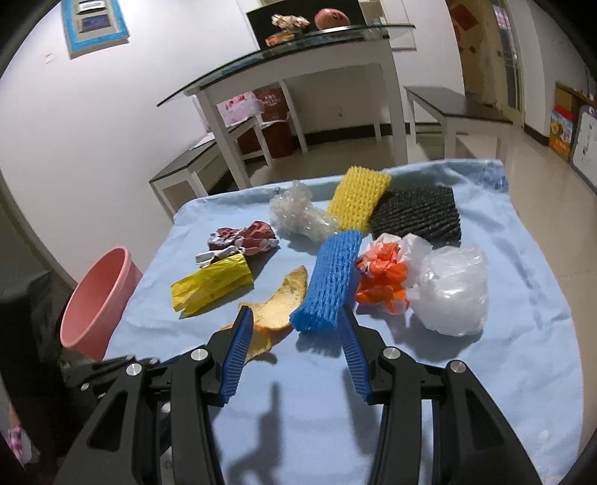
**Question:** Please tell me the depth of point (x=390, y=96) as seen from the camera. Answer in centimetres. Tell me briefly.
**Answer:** Maybe 52.7 cm.

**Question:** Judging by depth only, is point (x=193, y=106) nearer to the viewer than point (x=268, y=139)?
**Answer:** Yes

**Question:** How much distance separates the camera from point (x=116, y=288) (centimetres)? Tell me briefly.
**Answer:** 24.9 cm, roughly.

